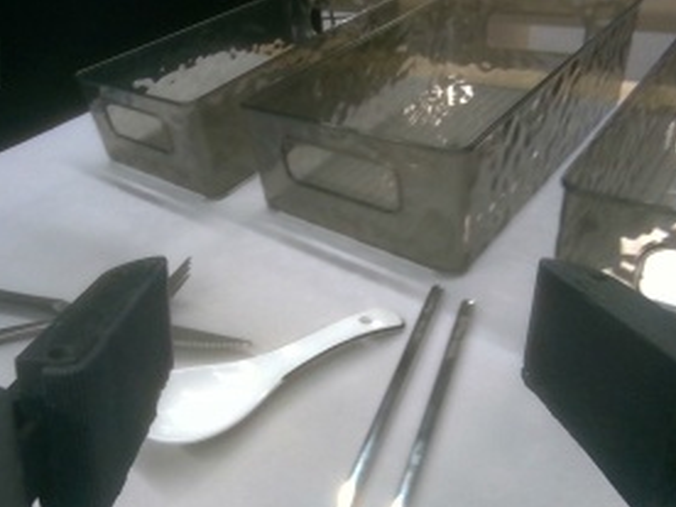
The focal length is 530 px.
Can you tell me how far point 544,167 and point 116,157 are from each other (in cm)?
33.7

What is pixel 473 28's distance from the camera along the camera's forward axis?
1.565 feet

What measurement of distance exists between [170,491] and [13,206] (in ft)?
1.023

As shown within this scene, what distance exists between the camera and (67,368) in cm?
6.1

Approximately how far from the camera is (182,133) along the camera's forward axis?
0.358m

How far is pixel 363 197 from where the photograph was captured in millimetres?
309

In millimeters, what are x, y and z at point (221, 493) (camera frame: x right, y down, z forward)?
(-46, 95, 208)

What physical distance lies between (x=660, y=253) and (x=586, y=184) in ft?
0.177

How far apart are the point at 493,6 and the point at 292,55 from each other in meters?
0.187

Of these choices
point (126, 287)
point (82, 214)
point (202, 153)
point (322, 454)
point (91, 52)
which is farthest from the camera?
point (91, 52)

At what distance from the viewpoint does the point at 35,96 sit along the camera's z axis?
58.5 centimetres

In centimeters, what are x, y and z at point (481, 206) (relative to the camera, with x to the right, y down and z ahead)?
(7.3, -2.4, 28.0)

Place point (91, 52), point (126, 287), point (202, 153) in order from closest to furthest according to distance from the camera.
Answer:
point (126, 287)
point (202, 153)
point (91, 52)

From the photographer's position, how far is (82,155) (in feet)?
1.560

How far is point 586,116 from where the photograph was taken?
0.374 m

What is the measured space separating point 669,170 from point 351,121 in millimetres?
216

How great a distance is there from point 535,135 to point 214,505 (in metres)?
0.251

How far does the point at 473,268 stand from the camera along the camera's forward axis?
29.7 cm

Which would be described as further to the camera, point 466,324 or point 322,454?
point 466,324

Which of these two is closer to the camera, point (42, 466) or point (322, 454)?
point (42, 466)

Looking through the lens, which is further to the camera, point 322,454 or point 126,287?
point 322,454

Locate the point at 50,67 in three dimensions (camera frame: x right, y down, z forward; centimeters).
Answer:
(-33.1, -21.5, 58.7)

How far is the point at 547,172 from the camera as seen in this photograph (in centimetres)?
34.4
